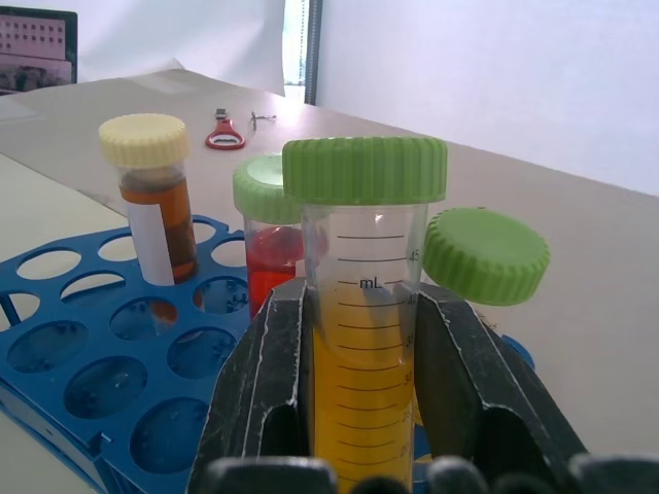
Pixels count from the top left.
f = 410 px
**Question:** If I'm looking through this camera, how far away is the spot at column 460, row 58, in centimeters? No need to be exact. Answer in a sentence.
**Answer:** Measured from the camera, the spot at column 460, row 58 is 77 centimeters away.

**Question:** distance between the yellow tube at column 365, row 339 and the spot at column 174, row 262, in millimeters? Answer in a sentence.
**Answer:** The yellow tube at column 365, row 339 and the spot at column 174, row 262 are 138 millimeters apart.

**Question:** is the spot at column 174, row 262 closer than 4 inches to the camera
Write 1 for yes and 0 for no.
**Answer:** 0

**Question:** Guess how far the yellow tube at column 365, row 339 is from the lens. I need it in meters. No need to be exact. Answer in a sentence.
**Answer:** Measured from the camera, the yellow tube at column 365, row 339 is 0.08 meters away.

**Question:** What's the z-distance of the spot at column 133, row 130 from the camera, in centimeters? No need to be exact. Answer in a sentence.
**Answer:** The distance from the camera to the spot at column 133, row 130 is 17 centimeters.

